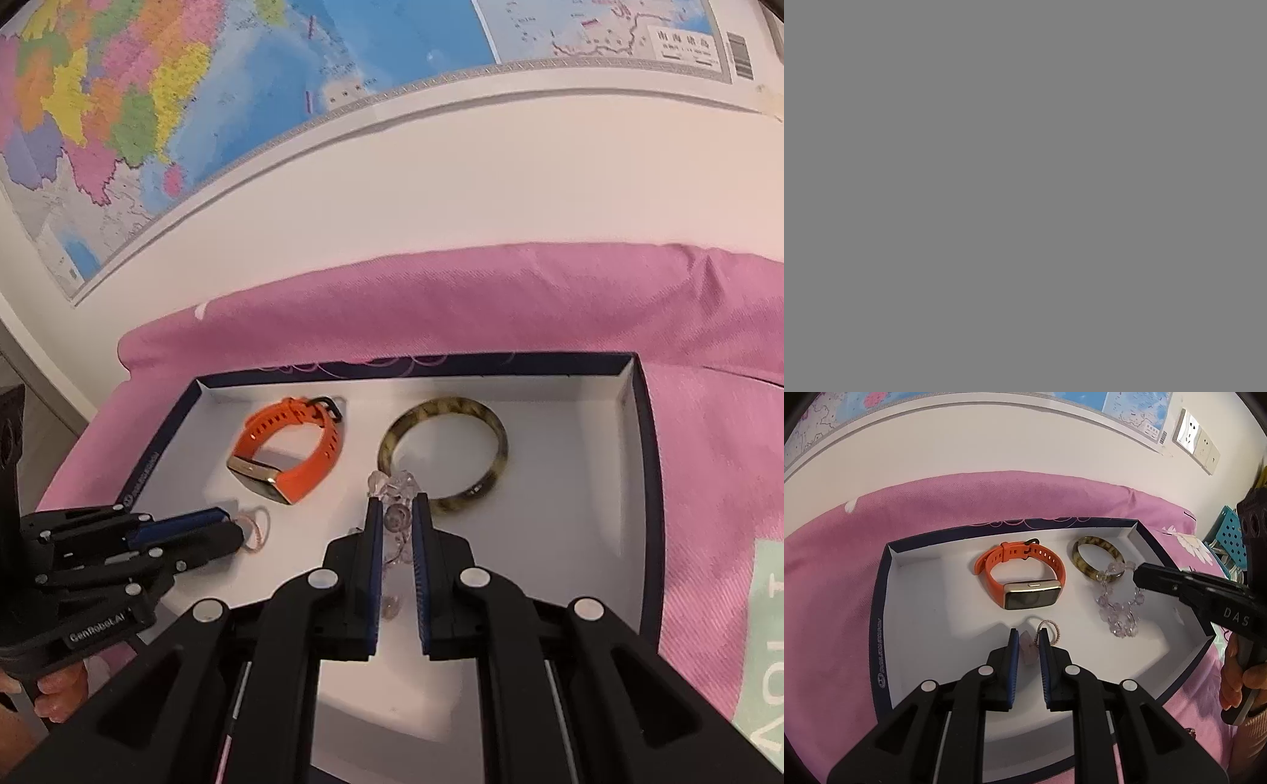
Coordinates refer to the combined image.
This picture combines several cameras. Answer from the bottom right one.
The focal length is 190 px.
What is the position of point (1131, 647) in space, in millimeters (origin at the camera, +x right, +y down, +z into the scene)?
(92, 52, 140)

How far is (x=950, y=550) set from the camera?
158mm

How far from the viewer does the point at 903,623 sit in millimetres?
121

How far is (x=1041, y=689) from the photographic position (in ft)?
0.370

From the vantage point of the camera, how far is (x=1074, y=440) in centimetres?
18.8

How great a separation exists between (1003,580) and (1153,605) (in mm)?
162

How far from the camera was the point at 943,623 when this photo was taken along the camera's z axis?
0.128 metres

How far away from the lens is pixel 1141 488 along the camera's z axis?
0.275 metres

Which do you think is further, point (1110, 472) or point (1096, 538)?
point (1110, 472)

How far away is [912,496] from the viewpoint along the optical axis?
175mm

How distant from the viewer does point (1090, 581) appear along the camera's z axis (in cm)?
17.4

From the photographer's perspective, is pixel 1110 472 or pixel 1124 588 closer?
pixel 1124 588

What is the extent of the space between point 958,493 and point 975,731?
22.6 centimetres

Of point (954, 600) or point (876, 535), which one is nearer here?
point (954, 600)

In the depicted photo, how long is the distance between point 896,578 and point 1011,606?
10.6 cm

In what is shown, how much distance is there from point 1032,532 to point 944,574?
0.300 feet

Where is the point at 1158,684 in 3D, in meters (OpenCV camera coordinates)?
(0.119, 0.088, 0.120)

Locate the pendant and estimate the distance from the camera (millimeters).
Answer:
[1028,649], 127 millimeters

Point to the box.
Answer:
(883, 622)
